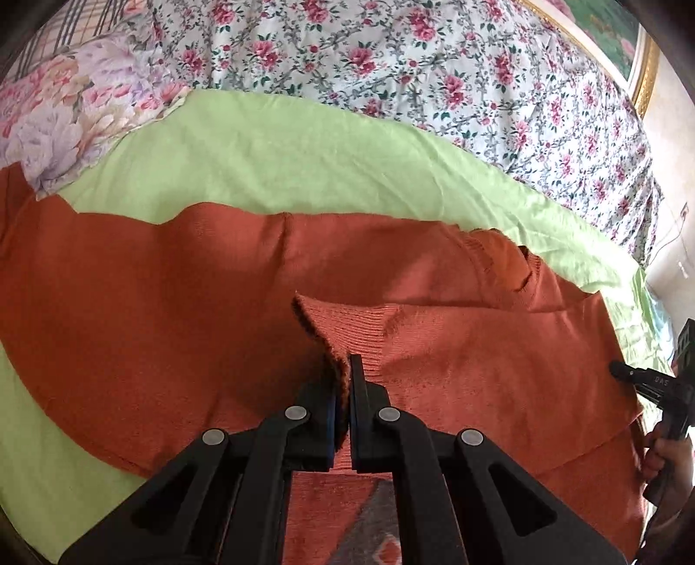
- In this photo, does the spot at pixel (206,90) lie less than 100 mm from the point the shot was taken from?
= no
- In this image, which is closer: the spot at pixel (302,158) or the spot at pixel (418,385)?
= spot at pixel (418,385)
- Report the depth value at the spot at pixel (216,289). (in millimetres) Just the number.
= 155
